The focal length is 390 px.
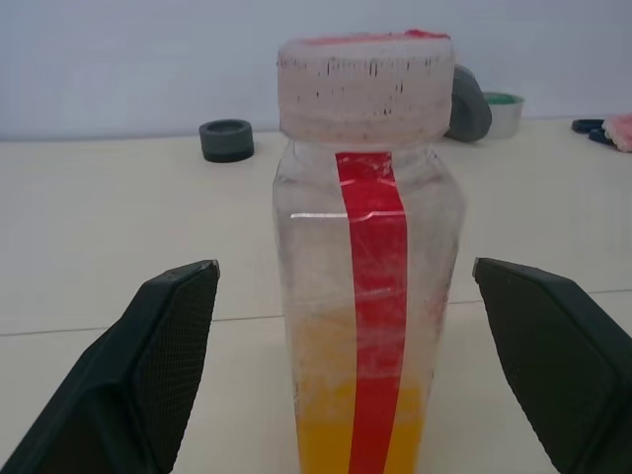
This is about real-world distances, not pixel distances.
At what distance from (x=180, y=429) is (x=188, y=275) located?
0.030 metres

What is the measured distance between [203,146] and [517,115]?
40.5cm

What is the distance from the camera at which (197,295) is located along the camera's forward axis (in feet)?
0.280

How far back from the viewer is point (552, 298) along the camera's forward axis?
7.2 centimetres

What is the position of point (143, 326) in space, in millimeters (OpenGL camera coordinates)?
(-29, -15, -65)

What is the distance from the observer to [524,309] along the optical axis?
80 millimetres

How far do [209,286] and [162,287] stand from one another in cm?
2.0

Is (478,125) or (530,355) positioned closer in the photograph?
(530,355)

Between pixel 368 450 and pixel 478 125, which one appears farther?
pixel 478 125

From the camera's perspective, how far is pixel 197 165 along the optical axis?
452 mm

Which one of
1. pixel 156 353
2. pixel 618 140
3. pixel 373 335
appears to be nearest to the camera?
pixel 156 353

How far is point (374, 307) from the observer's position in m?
0.091

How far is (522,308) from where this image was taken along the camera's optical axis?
0.266 feet

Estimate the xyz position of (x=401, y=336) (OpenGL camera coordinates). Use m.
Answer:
(0.021, -0.024, -0.095)

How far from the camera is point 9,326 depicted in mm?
229

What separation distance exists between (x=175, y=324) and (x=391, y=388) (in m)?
0.058

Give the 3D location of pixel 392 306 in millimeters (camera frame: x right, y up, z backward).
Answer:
(18, -16, -93)

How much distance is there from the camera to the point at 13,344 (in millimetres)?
217

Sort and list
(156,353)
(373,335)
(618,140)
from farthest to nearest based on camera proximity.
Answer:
1. (618,140)
2. (373,335)
3. (156,353)

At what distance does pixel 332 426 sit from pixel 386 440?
1.7 cm

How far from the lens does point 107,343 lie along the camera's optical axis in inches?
2.45

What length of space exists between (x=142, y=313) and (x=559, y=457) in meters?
0.079

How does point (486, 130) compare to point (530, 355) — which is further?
point (486, 130)
